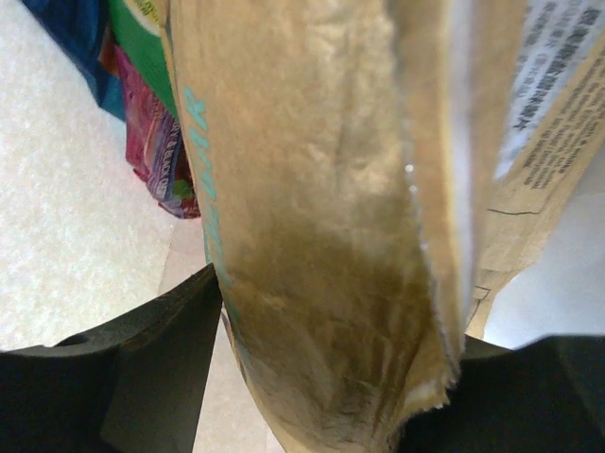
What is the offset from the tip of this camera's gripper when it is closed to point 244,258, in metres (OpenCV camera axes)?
(-0.007, -0.011, -0.058)

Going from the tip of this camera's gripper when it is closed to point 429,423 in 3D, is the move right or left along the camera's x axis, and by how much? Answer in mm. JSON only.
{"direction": "right", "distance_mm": 28}

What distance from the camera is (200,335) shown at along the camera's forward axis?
0.373 feet

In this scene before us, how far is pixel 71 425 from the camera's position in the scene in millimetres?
55

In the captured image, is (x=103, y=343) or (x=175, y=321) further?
(x=175, y=321)

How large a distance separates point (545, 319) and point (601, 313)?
19 mm

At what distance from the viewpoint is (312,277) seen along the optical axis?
7.9 cm

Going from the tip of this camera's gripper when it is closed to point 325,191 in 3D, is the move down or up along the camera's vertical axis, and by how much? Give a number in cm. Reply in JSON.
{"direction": "up", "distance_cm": 2.6}

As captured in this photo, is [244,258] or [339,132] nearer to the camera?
[339,132]

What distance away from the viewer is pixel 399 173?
0.062 m

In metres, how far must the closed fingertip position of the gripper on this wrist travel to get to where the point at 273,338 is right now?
0.053

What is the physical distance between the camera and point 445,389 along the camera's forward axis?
51mm

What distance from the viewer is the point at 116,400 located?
6.2 centimetres

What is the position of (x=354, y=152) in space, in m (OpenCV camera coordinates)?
(0.009, -0.012, 0.061)

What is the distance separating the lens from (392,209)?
6.5 cm

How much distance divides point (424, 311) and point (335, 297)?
0.74 inches

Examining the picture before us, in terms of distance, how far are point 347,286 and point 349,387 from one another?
1.14 inches

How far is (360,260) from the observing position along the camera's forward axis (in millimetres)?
71

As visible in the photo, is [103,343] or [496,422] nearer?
[496,422]

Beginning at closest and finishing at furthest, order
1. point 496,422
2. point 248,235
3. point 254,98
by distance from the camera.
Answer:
point 496,422
point 254,98
point 248,235

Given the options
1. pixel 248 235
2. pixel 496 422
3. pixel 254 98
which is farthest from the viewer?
pixel 248 235

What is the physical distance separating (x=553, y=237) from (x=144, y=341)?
0.131 meters

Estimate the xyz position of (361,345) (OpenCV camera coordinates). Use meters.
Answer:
(0.013, 0.026, 0.079)

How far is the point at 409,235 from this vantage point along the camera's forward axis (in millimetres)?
65

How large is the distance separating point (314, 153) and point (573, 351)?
0.148 ft

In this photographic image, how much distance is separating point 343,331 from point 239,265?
0.102ft

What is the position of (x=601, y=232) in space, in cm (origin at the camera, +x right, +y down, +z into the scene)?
(9.3, 0.3, 11.2)
